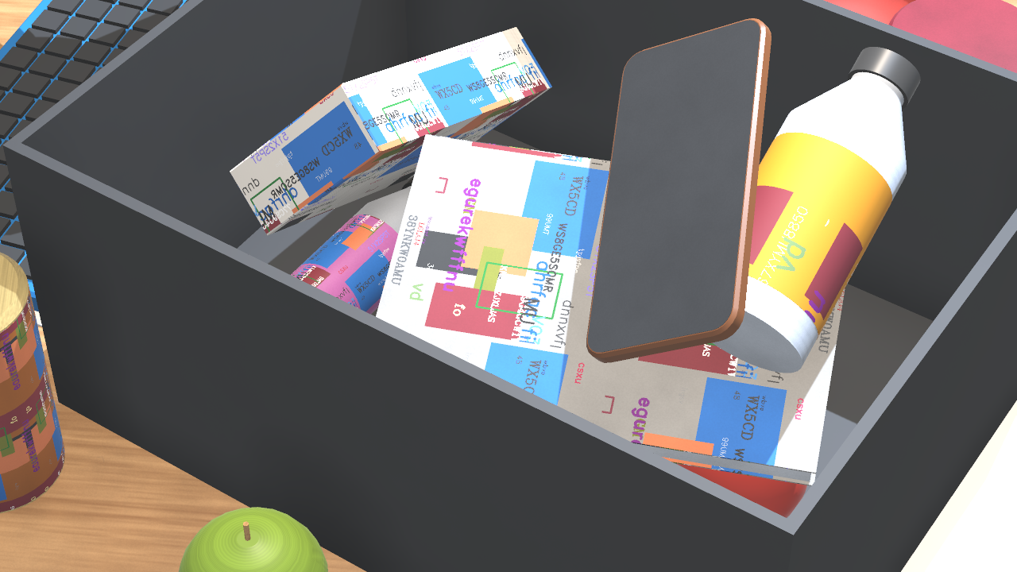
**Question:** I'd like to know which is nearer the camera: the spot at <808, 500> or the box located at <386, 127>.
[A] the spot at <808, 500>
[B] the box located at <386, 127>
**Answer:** A

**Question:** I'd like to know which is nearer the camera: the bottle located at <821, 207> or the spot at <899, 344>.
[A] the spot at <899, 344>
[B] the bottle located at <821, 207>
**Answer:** B

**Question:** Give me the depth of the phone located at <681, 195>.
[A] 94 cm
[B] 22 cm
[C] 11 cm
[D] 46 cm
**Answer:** A

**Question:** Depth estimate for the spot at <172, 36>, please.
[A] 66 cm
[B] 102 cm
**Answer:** B

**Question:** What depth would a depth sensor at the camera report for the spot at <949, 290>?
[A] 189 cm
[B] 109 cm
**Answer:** B

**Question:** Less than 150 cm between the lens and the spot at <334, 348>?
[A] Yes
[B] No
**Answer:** A

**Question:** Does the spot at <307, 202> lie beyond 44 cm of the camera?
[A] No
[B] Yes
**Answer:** B

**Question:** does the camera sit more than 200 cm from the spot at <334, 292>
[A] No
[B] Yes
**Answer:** A

